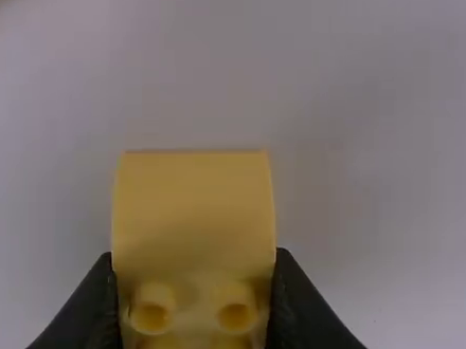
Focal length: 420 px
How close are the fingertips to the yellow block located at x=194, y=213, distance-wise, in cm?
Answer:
Roughly 2.3 cm.
